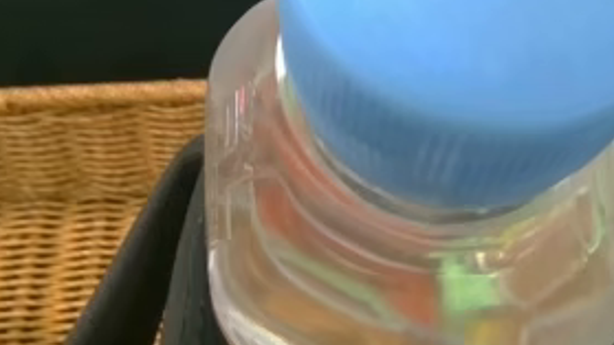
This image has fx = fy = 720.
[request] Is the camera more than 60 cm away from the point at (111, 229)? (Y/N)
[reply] N
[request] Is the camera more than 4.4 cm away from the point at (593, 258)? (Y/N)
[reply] Y
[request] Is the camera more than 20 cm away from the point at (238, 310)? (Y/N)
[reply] N
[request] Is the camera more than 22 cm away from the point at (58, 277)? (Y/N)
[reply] Y
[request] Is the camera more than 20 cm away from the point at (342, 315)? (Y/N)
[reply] N
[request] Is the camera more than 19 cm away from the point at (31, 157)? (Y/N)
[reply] Y
